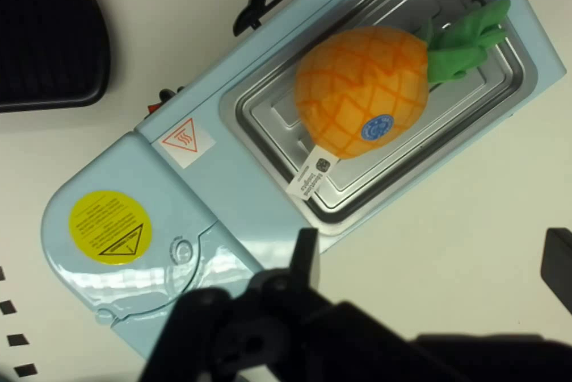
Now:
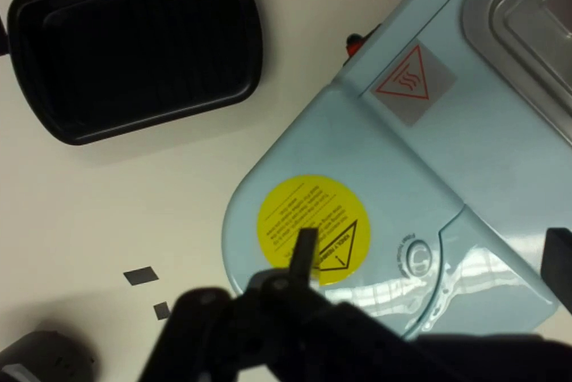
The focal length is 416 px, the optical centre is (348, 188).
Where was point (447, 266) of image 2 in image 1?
[202, 258]
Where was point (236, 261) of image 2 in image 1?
[51, 243]
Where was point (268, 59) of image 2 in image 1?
[117, 73]
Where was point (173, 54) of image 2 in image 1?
[26, 54]
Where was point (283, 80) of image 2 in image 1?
[130, 92]
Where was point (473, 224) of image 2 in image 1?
[222, 232]
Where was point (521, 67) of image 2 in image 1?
[255, 142]
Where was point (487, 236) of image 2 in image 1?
[230, 241]
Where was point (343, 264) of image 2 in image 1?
[131, 251]
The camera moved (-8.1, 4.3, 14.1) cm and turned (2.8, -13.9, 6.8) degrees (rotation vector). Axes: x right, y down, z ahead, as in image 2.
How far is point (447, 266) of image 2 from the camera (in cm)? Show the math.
Same point in image 1: (202, 258)
Lens distortion: small
Corrected for the turn = (202, 258) rotated by (-2.8, 13.9, -6.8) degrees = (317, 285)
Parallax in x = 317 - 447 = -130 px
Pixels from centre = 317 - 348 = -31 px
Depth = (focal length * move right - pixels from centre * move ahead) / parallax = (416 * (-8.1) - (-31) * 14.1) / (-130) = (-3369.6 - (-437.1)) / (-130) = -2932.5 / (-130) = 22.6 cm
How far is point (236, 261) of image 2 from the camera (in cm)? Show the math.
Same point in image 1: (51, 243)
Lens distortion: small
Corrected for the turn = (51, 243) rotated by (-2.8, 13.9, -6.8) degrees = (189, 281)
Parallax in x = 189 - 236 = -47 px
Pixels from centre = 189 - 348 = -159 px
Depth = (focal length * move right - pixels from centre * move ahead) / parallax = (416 * (-8.1) - (-159) * 14.1) / (-47) = (-3369.6 - (-2241.9)) / (-47) = -1127.7 / (-47) = 24.0 cm
